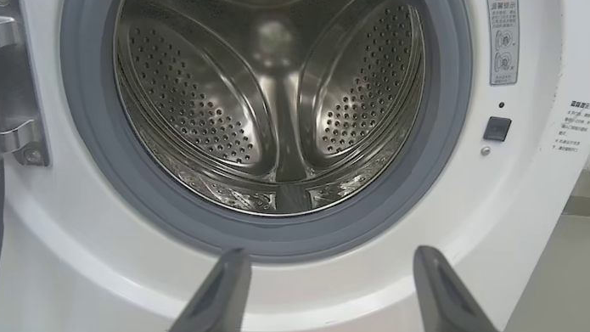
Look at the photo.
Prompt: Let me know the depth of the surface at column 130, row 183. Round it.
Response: 38 centimetres

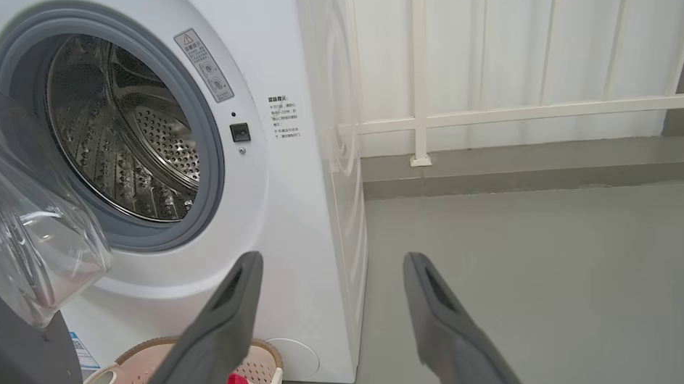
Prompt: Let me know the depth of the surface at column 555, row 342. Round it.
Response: 66 centimetres

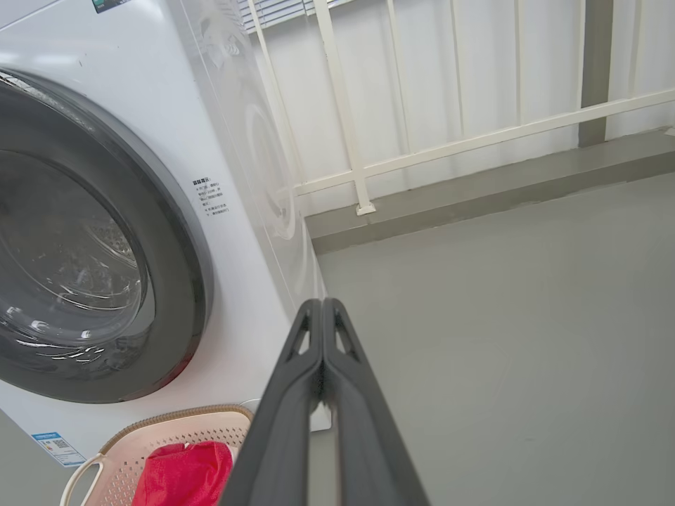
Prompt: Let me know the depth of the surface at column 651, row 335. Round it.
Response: 66 centimetres

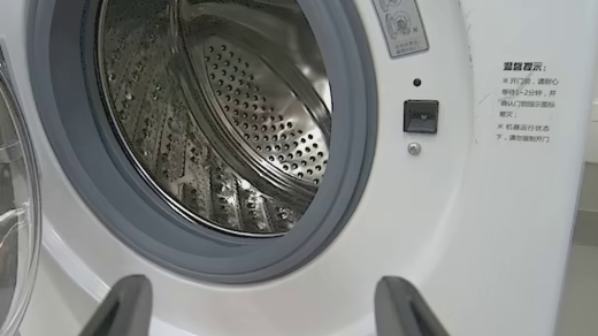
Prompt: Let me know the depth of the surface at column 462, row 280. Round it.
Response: 39 centimetres

